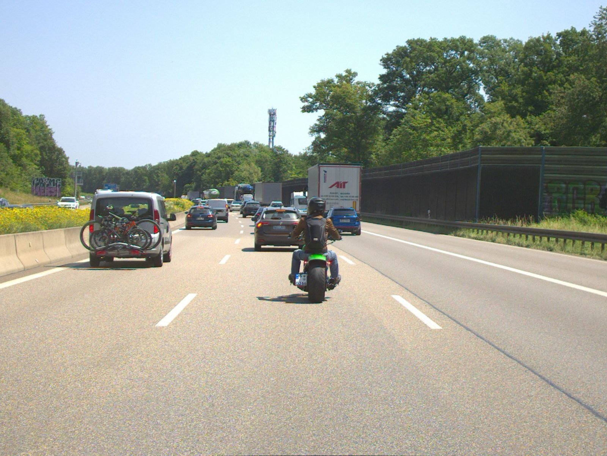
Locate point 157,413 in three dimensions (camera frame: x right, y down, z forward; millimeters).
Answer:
(-1082, 1363, 9649)

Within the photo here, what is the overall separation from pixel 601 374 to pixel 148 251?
60.9 feet

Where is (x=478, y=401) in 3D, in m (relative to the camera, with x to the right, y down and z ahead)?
(1.41, 1.38, 10.46)

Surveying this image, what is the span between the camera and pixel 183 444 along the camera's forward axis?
850cm

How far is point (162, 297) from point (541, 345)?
872 cm

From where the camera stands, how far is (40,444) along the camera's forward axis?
8402 mm

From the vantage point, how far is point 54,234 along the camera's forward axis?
1300 inches

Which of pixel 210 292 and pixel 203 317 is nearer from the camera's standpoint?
pixel 203 317

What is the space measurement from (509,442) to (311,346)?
19.5 ft

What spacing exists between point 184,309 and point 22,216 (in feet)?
46.5

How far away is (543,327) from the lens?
16930 millimetres

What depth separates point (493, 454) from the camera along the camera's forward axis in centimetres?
819

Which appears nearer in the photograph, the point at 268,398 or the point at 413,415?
the point at 413,415

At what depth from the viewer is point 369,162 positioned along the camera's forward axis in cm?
7711

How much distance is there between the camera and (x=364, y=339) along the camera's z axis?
15194 mm

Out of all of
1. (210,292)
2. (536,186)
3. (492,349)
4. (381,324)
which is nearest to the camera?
(492,349)

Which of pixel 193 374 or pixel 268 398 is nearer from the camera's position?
pixel 268 398

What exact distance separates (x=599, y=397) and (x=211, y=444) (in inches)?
150

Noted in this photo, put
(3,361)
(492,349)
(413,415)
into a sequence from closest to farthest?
(413,415), (3,361), (492,349)

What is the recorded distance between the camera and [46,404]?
1017 cm

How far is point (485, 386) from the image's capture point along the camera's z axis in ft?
36.9

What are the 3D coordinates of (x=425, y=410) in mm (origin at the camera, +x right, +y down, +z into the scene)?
(933, 1389, 9957)

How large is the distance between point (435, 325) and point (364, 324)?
932 millimetres
